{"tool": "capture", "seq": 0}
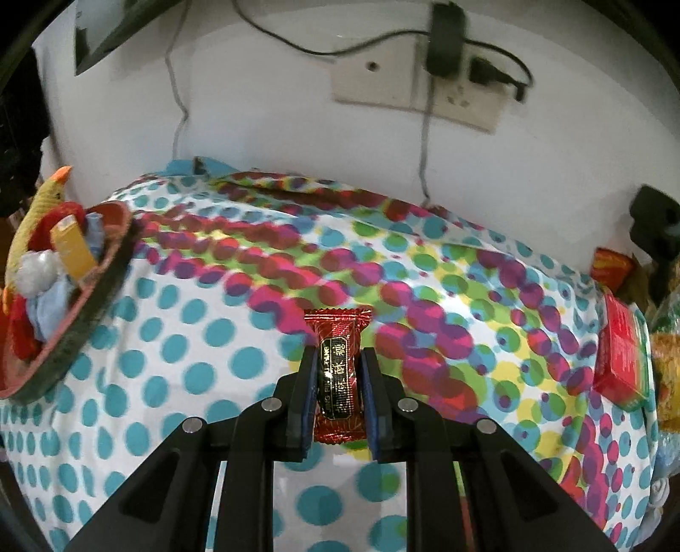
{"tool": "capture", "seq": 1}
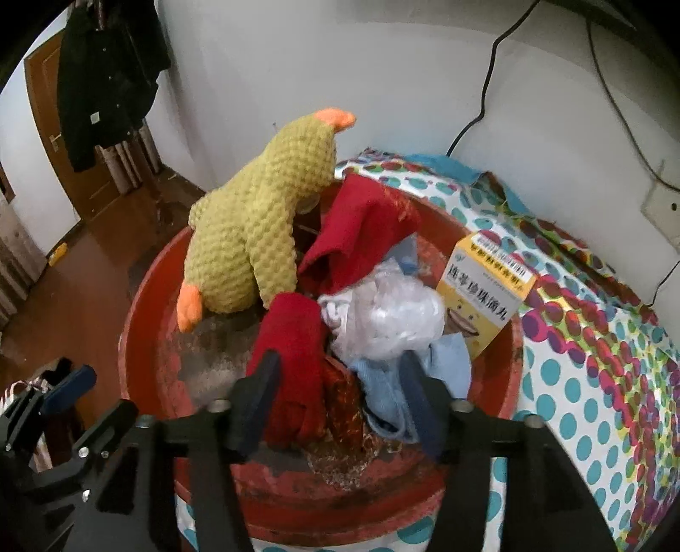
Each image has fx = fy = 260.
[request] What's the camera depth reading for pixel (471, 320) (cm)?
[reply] 15.0 cm.
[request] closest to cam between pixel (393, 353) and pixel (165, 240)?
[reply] Pixel (393, 353).
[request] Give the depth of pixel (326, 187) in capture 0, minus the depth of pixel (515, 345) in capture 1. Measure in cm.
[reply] 14.4 cm.
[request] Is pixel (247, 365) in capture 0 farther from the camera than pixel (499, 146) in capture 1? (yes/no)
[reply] No.
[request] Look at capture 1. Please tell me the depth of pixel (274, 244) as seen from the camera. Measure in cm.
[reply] 15.9 cm.
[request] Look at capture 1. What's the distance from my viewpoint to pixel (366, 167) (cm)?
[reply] 32.2 cm.
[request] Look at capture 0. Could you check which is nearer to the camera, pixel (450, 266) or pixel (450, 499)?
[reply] Pixel (450, 499).
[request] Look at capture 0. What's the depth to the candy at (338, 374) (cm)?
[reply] 10.6 cm.
